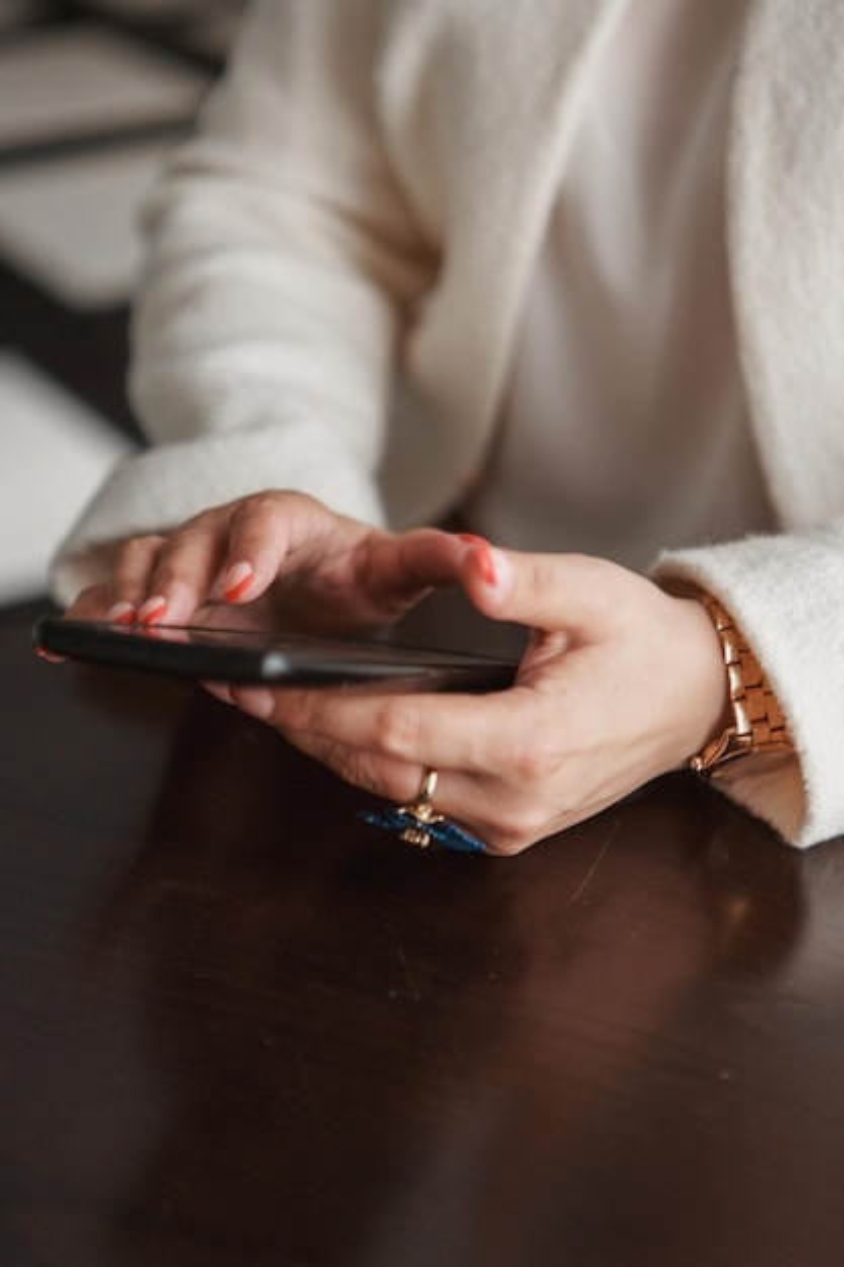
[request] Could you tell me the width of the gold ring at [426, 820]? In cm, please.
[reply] 2.3 centimeters.
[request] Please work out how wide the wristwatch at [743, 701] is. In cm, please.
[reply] 3.4 centimeters.
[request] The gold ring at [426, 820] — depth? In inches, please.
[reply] 30.6 inches.
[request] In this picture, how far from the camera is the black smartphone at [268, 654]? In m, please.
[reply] 0.686 meters.
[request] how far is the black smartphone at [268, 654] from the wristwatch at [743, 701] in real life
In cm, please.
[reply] 18.9 centimeters.
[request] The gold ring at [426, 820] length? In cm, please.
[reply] 3.9 centimeters.
